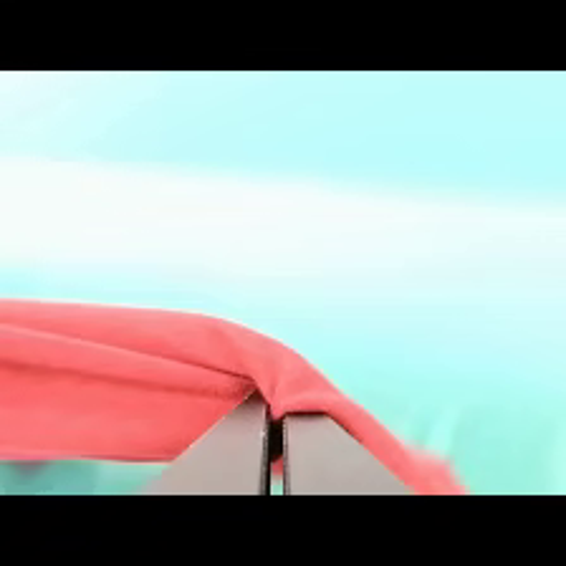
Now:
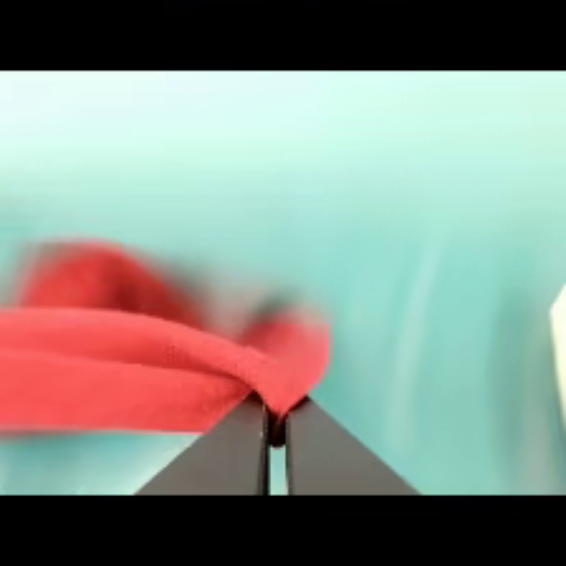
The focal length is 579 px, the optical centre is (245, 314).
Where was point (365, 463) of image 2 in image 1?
on the gripper
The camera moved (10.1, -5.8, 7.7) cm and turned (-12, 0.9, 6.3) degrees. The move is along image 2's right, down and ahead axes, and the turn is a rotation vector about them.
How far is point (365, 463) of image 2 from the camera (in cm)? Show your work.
Same point in image 1: it moves with the camera, so can't triangulate
Depth ≈ 11.9 cm
